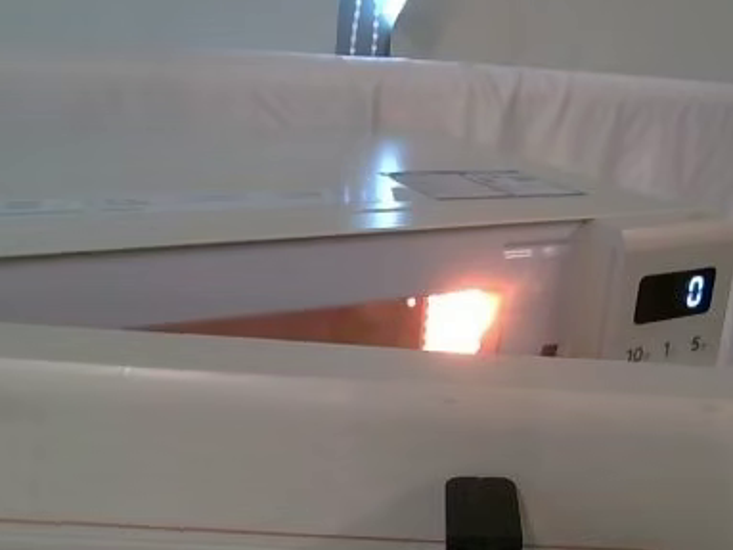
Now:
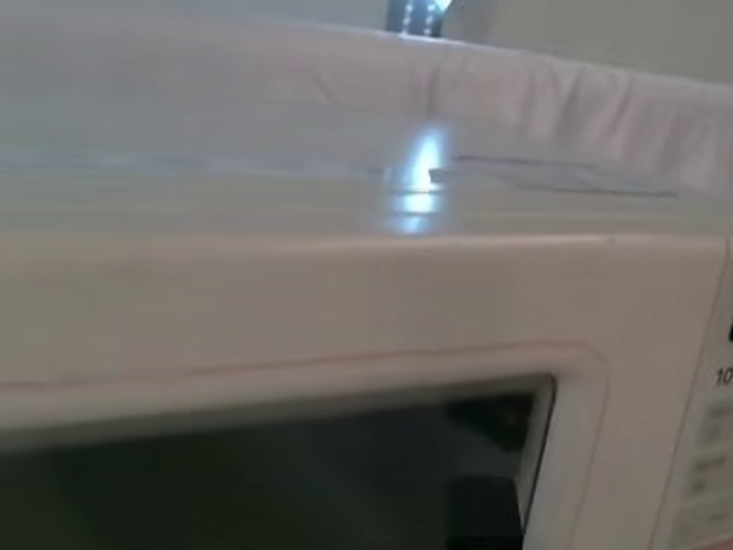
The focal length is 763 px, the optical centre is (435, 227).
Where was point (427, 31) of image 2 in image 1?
[373, 47]
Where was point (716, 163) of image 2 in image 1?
[661, 153]
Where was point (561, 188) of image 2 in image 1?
[475, 196]
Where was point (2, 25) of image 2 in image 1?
out of view
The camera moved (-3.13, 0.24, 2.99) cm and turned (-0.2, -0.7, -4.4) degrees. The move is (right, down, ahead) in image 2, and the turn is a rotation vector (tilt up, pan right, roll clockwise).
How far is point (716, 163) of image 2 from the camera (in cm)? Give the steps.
Same point in image 1: (661, 153)
Lens distortion: small
Without the rotation = (661, 153) rotated by (0.2, 0.7, 4.4) degrees = (676, 168)
Parallax in x = 676 - 716 = -40 px
Pixels from centre = 676 - 435 = 241 px
Depth = (focal length · move right - pixels from centre · move ahead) / parallax = (763 · (-3.13) - 241 · 2.99) / (-40) = (-2388.19 - 720.59) / (-40) = -3108.78 / (-40) = 77.7 cm
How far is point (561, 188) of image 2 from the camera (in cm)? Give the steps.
Same point in image 1: (475, 196)
Lens distortion: small
Without the rotation = (475, 196) rotated by (0.2, 0.7, 4.4) degrees = (487, 197)
Parallax in x = 487 - 561 = -74 px
Pixels from centre = 487 - 435 = 52 px
Depth = (focal length · move right - pixels from centre · move ahead) / parallax = (763 · (-3.13) - 52 · 2.99) / (-74) = (-2388.19 - 155.48) / (-74) = -2543.67 / (-74) = 34.4 cm
